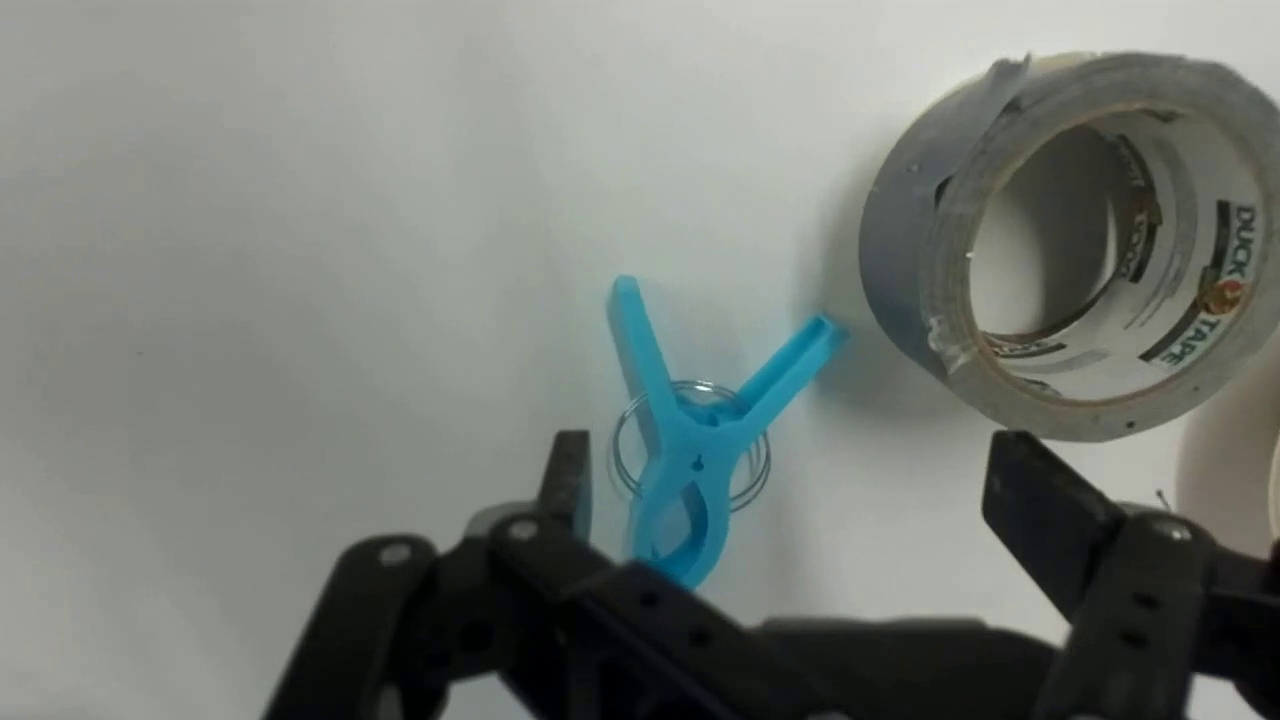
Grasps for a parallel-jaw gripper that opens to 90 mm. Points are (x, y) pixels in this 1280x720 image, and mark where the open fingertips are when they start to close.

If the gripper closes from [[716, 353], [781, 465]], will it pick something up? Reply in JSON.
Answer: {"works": true}

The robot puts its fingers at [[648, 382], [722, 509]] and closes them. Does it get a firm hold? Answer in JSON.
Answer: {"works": false, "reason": "too_narrow"}

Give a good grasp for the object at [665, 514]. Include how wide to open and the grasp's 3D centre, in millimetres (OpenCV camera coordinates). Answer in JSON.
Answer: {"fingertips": [[603, 391], [762, 464]], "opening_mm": 67, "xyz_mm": [15, 25, 273]}

